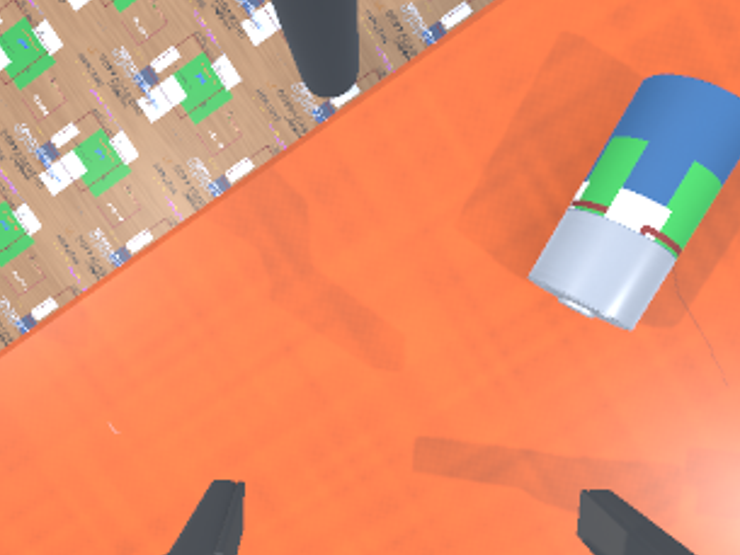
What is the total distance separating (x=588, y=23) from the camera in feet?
0.524

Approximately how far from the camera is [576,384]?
0.165m

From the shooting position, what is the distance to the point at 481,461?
16.6 centimetres

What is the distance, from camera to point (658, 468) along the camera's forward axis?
0.546 feet

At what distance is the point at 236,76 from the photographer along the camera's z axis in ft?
3.209

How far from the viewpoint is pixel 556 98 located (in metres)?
0.161

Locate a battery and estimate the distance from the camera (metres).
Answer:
[644,197], 0.137 metres

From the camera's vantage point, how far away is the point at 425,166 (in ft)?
0.528

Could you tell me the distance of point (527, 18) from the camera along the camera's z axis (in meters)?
0.159
